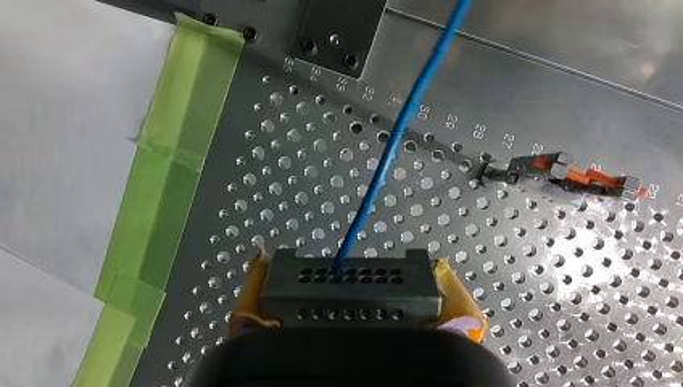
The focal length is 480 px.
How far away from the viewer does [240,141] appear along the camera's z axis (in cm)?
34.5

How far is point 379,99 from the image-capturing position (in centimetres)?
33.5

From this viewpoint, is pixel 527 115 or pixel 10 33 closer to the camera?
pixel 527 115

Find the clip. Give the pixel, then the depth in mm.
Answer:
(575, 174), 172 mm

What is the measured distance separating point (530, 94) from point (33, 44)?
1.176 ft

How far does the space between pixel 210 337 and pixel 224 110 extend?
6.54 inches

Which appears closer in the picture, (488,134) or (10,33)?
(488,134)

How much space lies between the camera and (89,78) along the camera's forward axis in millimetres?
354

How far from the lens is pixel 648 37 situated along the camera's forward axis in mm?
316

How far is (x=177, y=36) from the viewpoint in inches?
13.55

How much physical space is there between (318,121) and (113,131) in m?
0.150

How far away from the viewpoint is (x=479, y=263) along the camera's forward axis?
1.105 ft

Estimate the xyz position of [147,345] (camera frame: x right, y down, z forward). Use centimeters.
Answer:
(-14.6, 10.3, 36.3)

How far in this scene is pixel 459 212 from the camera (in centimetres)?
33.9

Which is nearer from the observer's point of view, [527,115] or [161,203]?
[527,115]

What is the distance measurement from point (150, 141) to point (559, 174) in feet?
0.930

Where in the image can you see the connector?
(350, 281)

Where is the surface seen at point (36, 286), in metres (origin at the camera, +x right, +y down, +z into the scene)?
(-0.234, 0.060, 0.371)

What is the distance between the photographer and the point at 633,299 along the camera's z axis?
0.330 m
